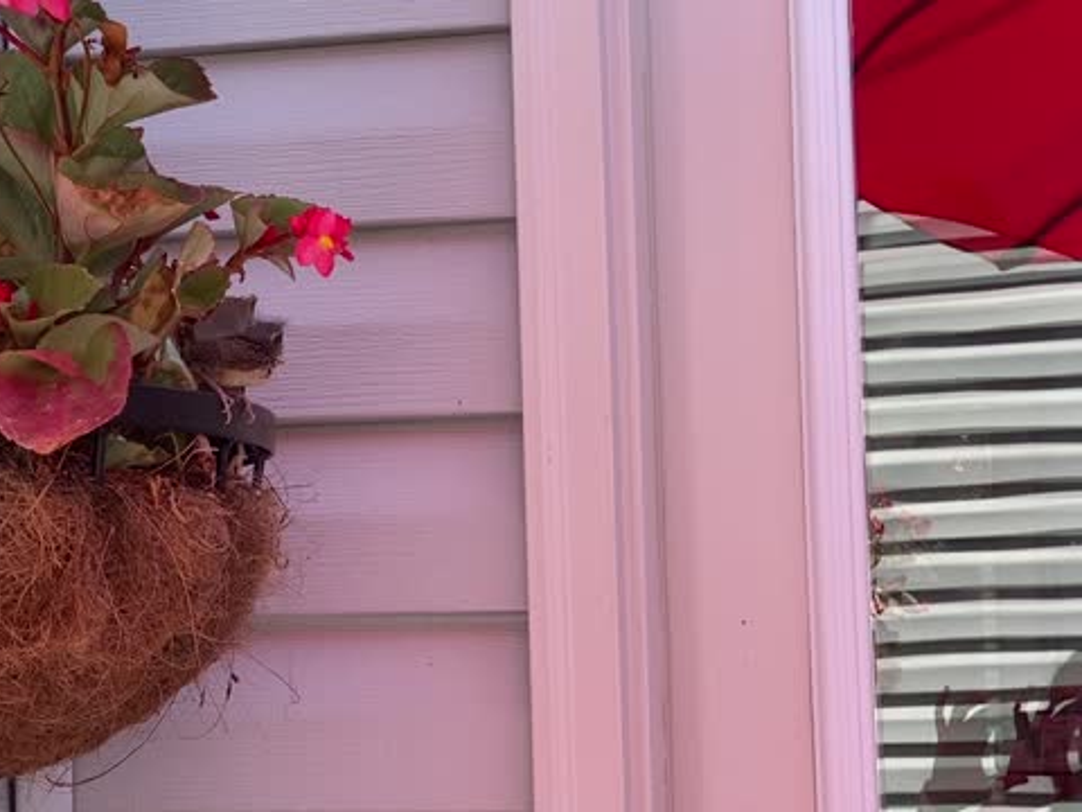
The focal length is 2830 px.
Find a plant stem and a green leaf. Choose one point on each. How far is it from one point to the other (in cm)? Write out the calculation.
Plant stem: at (61, 89), depth ≈ 173.1 cm
Green leaf: at (127, 208), depth ≈ 171.2 cm
Gap across the image ≈ 8.5 cm
Depth gap = 173.1 - 171.2 = 1.9 cm
Distance = sqrt(gap across the image^2 + depth gap^2) = sqrt(8.5^2 + 1.9^2) = 8.7 cm
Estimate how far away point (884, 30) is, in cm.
213.7
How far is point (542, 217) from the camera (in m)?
2.075
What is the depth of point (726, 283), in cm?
205.9
